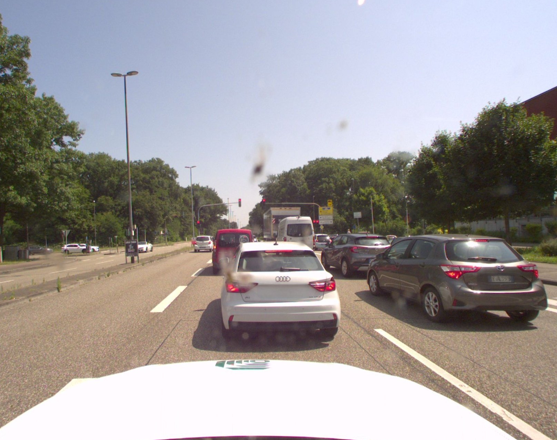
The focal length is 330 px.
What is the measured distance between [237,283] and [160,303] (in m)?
3.53

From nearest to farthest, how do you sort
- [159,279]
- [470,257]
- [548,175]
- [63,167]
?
1. [470,257]
2. [159,279]
3. [548,175]
4. [63,167]

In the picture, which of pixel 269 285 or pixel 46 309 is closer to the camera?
pixel 269 285

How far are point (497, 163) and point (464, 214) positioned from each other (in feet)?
11.5

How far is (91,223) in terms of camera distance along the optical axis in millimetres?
73009

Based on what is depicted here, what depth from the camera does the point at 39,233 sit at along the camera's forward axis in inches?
2579

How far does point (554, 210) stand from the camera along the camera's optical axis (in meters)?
30.5

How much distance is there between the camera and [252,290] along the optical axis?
4.53 metres

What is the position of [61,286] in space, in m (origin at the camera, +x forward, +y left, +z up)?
(8.50, 6.06, -1.81)

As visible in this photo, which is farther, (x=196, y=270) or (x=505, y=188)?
(x=505, y=188)

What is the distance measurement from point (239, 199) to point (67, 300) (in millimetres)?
40152

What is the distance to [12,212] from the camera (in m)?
33.4

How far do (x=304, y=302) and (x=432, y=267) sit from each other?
9.27ft

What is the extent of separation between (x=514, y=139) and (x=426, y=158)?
695cm

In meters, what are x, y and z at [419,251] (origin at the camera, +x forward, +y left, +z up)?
(7.26, -2.83, -0.67)

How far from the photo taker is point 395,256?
7860 millimetres

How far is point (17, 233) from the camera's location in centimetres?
6940

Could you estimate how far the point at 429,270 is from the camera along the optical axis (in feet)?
20.3

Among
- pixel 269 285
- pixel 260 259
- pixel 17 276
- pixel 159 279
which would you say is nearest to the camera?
pixel 269 285

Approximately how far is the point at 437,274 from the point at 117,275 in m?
11.3

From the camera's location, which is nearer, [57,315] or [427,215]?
[57,315]

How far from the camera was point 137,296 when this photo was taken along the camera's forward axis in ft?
26.6

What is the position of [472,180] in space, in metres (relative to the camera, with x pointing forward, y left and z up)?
(19.62, -10.24, 2.07)
